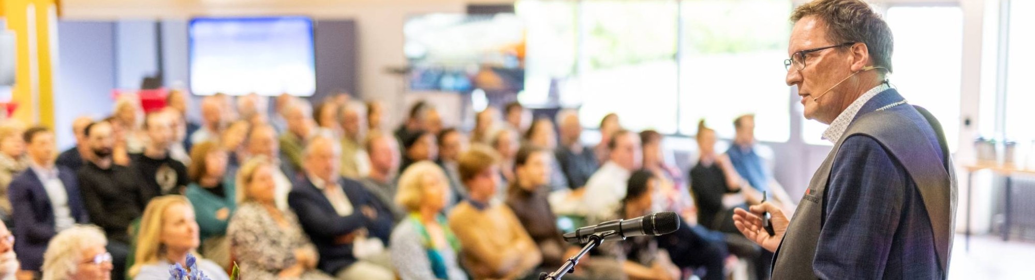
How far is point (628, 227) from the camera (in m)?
1.77
